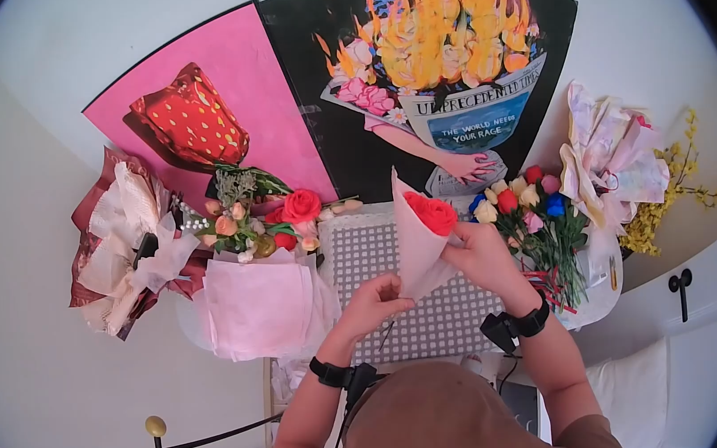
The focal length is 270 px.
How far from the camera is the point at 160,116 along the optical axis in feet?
1.29

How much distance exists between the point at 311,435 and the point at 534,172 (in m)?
0.73

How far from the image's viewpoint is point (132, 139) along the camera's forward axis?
0.47 metres

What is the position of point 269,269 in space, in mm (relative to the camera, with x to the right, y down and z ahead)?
(-218, 109, 638)

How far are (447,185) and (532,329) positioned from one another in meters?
0.42

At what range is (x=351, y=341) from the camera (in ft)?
1.34

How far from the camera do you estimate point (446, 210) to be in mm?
323

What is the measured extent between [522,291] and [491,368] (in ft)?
3.53

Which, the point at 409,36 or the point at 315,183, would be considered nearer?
the point at 409,36

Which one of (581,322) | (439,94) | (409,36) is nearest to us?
(409,36)

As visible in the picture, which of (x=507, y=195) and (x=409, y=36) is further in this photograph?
(x=507, y=195)

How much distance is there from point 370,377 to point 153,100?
62.4 cm

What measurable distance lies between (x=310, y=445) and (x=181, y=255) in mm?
425

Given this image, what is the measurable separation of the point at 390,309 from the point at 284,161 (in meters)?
0.37

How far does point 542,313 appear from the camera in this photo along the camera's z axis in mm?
296

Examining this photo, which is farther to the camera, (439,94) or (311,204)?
(311,204)

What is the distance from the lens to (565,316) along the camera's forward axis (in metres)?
0.49

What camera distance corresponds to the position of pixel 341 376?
39.1 centimetres

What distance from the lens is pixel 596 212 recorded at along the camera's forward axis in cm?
38.9

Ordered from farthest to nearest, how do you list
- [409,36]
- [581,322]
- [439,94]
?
[581,322] → [439,94] → [409,36]

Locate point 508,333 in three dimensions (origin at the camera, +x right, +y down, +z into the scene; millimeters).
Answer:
(214, 150, 323)

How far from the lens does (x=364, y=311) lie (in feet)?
1.37

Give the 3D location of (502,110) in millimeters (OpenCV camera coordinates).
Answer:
(265, -211, 423)
